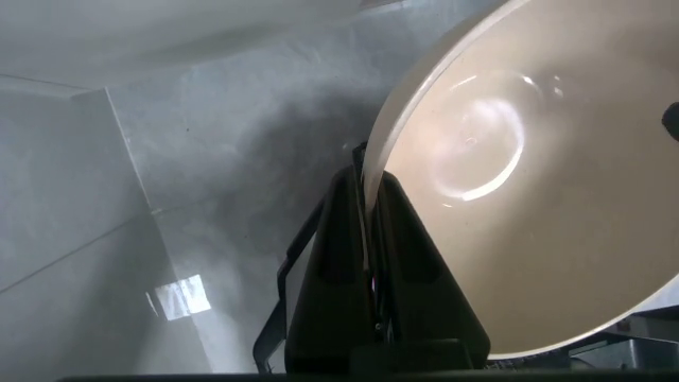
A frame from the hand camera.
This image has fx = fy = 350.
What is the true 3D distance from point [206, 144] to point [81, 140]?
185 mm

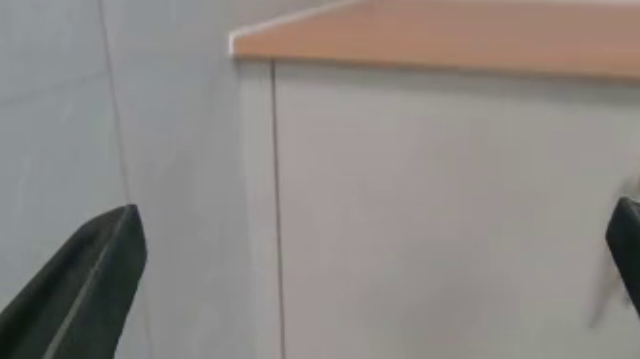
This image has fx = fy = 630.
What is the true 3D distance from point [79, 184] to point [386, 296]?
346 mm

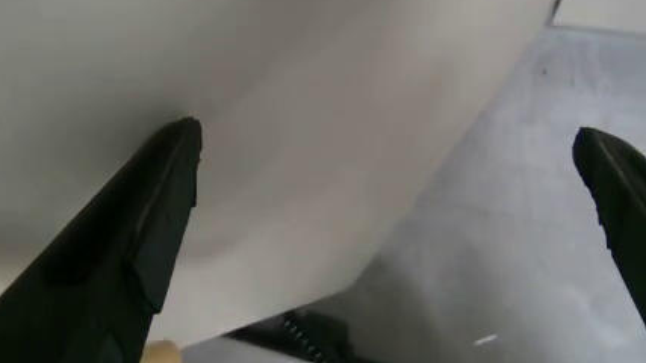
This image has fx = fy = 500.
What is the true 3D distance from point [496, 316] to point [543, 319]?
57 mm

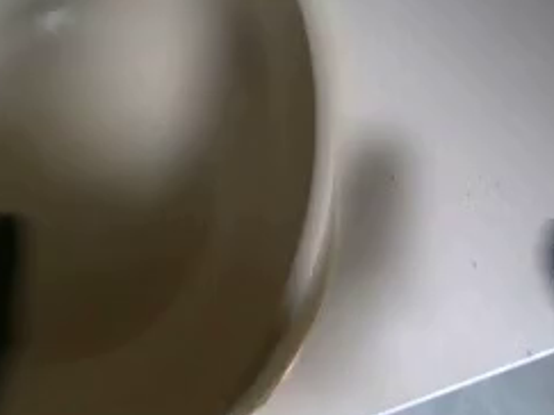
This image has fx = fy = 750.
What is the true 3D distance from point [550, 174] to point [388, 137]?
41 mm

